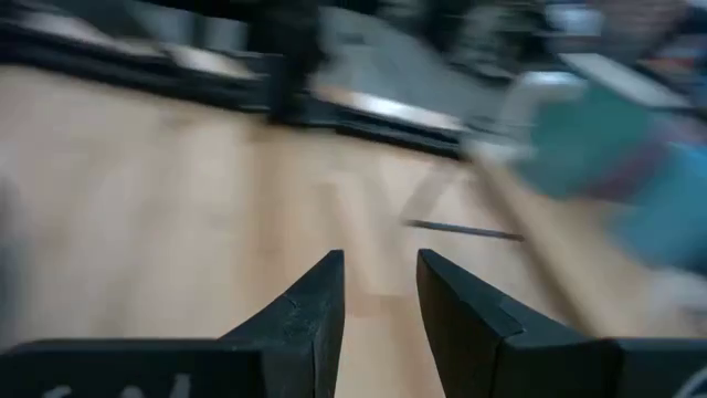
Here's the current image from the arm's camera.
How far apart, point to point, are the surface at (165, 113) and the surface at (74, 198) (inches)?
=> ~7.2 inches.
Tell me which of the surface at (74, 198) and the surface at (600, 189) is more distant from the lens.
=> The surface at (600, 189).
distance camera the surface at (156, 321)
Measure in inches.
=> ~11.1 inches.
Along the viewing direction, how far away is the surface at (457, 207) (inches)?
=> ~22.4 inches.
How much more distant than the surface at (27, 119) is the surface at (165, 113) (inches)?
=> ~3.6 inches.
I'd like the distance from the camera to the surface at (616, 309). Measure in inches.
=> ~10.5 inches.
